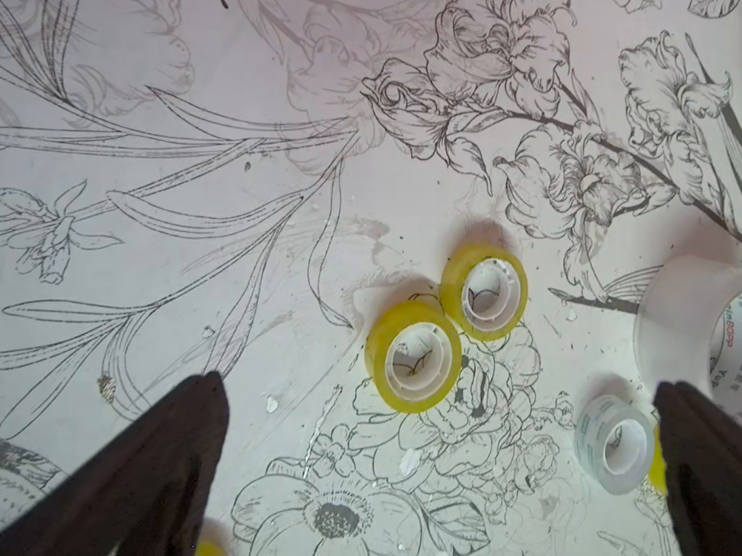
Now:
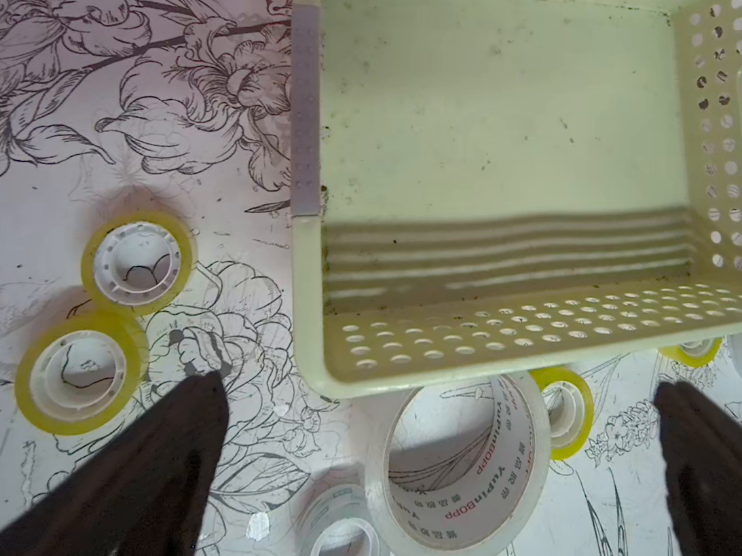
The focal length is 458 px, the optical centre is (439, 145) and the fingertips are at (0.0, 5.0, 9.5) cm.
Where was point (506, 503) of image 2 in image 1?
out of view
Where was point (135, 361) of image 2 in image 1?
[455, 373]
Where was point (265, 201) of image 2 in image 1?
[563, 289]
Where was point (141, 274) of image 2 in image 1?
[477, 299]
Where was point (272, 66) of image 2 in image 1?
[612, 185]
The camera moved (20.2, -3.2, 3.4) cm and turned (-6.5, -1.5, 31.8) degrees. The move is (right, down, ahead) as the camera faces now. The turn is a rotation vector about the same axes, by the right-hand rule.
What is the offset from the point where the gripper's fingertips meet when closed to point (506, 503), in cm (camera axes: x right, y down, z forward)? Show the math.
Match in image 1: out of view, so can't triangulate
Depth ≈ 23.8 cm
Right of the camera ≈ 3.6 cm
Down from the camera ≈ 17.5 cm
From the fingertips = (right, down, depth) - fingertips = (3.6, 17.5, 23.8) - (0.0, 5.0, 9.5) = (3.6, 12.5, 14.3) cm
If I closed now, would that point be between the fingertips? no
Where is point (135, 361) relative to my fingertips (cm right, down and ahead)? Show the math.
Match in image 1: (455, 373)
Lens distortion: small
Without the rotation = (455, 373) rotated by (6.5, 1.5, -31.8) degrees = (565, 271)
Disparity in x = 565 - 135 = 430 px
Pixels from centre = 565 - 439 = 126 px
Depth = (focal length × move right - pixels from centre × move ahead) / disparity = (458 × 20.2 - 126 × 3.4) / 430 = (9251.6 - 428.4) / 430 = 8823.2 / 430 = 20.5 cm
Right of the camera ≈ -13.6 cm
Down from the camera ≈ 9.1 cm
From the fingertips = (right, down, depth) - fingertips = (-13.6, 9.1, 20.5) - (0.0, 5.0, 9.5) = (-13.6, 4.1, 11.0) cm
If I closed now, would that point be between the fingertips? no
